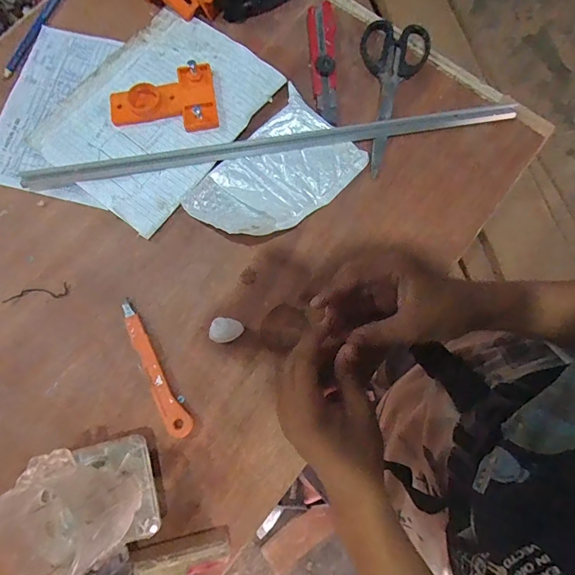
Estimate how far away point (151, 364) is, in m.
0.39
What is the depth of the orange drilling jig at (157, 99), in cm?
45.1
